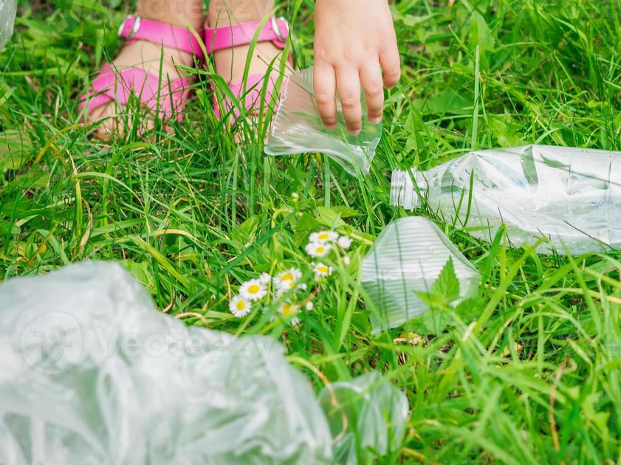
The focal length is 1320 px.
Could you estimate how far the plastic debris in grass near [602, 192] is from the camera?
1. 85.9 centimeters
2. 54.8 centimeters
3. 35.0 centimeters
1
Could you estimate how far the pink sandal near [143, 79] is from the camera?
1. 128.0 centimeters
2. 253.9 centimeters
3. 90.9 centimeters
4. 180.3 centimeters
3
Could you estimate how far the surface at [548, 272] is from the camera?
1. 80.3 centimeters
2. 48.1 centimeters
1
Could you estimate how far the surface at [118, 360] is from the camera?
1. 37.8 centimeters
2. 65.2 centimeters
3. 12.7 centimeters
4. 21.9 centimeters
2
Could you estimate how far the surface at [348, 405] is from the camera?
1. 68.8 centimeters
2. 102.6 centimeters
1
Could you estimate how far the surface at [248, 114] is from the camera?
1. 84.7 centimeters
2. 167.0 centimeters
1
